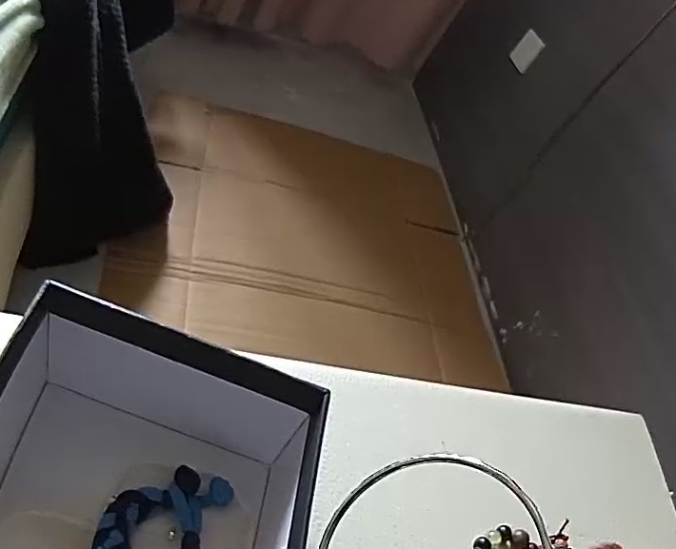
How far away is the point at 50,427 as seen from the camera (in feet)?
0.647

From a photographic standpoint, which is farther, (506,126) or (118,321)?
(506,126)

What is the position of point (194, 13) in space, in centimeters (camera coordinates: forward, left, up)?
(136.5, 37.4, 67.7)

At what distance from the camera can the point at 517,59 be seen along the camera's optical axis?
3.972 ft

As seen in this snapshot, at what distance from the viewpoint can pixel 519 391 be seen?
3.153 feet

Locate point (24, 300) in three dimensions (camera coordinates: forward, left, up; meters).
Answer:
(0.723, 0.429, -0.012)

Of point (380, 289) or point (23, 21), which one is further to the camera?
point (380, 289)

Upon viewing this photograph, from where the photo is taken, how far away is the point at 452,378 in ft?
3.097

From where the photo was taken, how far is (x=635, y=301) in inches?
30.62

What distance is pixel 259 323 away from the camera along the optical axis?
0.860m

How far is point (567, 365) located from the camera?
34.34 inches

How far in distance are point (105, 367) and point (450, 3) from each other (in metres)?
1.491

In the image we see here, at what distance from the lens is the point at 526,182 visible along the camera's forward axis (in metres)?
1.088

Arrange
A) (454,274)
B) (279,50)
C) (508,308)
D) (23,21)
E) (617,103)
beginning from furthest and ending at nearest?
(279,50) > (454,274) > (508,308) > (617,103) > (23,21)

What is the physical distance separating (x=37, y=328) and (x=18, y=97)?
0.454 metres

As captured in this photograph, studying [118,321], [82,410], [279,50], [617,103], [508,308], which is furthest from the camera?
[279,50]

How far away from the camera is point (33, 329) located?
0.557 ft

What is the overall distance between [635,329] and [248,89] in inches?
37.93

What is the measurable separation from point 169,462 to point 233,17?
4.579ft

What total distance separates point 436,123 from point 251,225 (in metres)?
0.689

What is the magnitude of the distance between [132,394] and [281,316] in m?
0.685

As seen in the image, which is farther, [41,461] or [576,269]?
[576,269]

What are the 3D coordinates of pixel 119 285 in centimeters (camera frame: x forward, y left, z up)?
(80.5, 31.3, -0.4)
